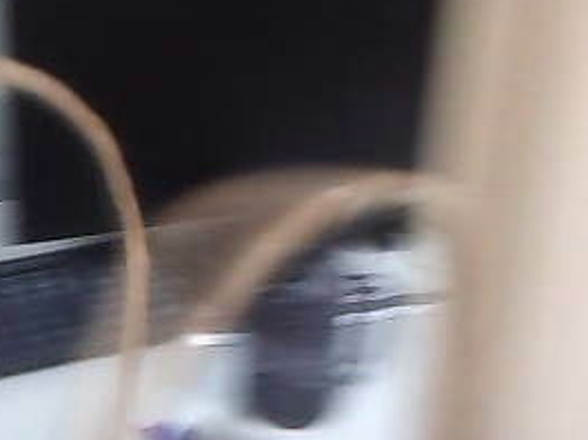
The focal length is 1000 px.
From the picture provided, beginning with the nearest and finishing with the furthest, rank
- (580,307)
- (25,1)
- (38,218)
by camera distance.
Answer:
(580,307), (25,1), (38,218)

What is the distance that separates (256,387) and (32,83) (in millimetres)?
254

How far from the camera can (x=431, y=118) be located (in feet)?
2.622

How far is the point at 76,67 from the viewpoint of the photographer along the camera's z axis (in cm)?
67.1

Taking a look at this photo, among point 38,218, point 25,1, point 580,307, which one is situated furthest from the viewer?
point 38,218

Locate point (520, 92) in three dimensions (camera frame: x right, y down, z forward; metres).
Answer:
(0.057, -0.032, 0.256)

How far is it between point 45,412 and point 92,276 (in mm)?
138

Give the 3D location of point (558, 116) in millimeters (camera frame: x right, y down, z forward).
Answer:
(62, -25, 242)

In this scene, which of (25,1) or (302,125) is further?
(302,125)

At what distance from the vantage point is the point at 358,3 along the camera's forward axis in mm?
729

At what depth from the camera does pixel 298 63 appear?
28.85 inches

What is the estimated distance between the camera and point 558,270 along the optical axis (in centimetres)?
26.3

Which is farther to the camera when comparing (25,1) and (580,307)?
(25,1)

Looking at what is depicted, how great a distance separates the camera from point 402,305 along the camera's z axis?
80.6 cm

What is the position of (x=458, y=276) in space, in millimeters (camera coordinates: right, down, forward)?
(45, 15, 287)

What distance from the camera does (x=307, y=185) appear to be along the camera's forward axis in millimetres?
784

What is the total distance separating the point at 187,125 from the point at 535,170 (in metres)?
0.494

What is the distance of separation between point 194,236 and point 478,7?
50.7 centimetres

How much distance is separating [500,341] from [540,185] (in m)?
0.047

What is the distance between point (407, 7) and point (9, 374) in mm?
388

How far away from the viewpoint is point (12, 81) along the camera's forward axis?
66.0cm

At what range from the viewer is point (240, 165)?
0.754 m

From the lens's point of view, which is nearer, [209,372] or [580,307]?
[580,307]
